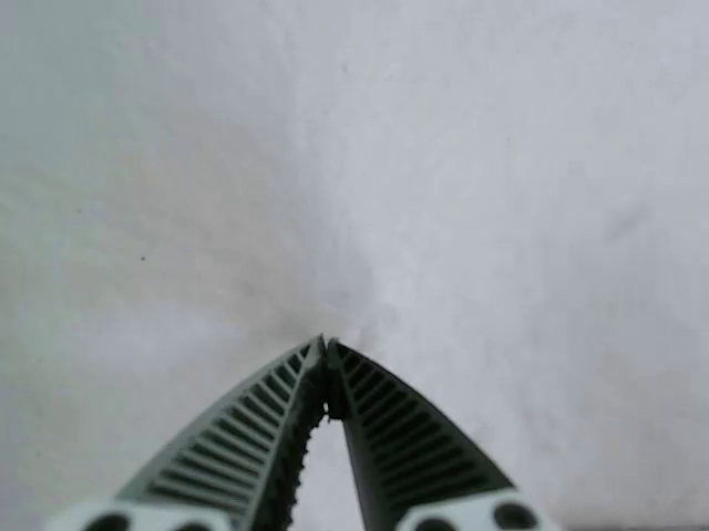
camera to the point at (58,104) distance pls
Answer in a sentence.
It's about 11.4 centimeters away.
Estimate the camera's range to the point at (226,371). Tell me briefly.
Roughly 12.9 centimeters.
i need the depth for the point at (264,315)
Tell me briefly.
12.6 centimeters.
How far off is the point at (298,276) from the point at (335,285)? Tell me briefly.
Around 0.9 centimeters, point to point.
